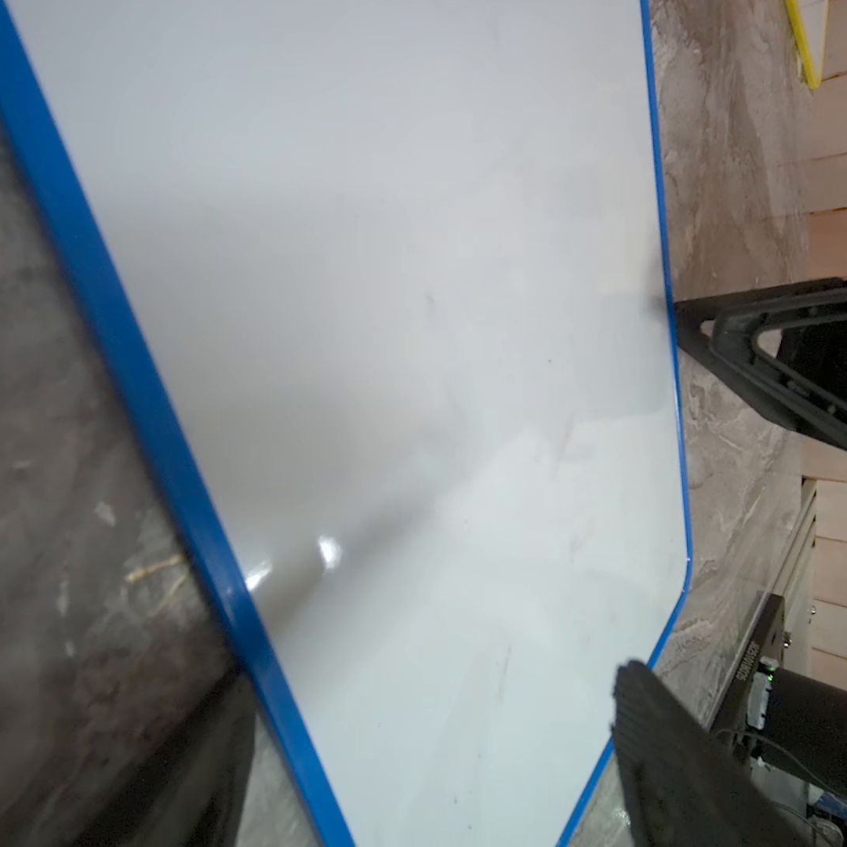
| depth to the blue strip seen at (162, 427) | 84 mm |
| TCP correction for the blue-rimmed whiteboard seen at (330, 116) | 20 mm left, 86 mm up |
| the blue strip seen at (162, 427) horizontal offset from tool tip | 43 mm left |
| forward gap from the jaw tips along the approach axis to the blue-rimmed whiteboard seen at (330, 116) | 50 mm |
